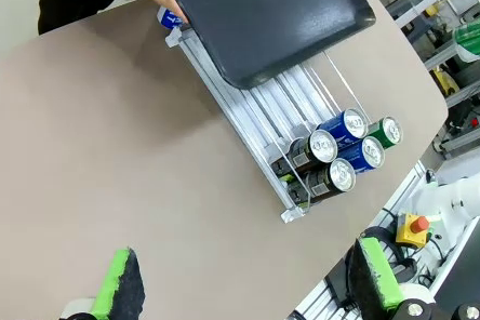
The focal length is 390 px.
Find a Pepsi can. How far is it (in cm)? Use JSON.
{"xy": [348, 127], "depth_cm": 58.3}
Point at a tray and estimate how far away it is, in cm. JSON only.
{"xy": [266, 2], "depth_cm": 57.0}
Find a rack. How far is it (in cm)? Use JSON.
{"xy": [278, 112], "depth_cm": 70.7}
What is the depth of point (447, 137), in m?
2.314
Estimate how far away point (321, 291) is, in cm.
79.8
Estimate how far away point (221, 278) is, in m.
0.567
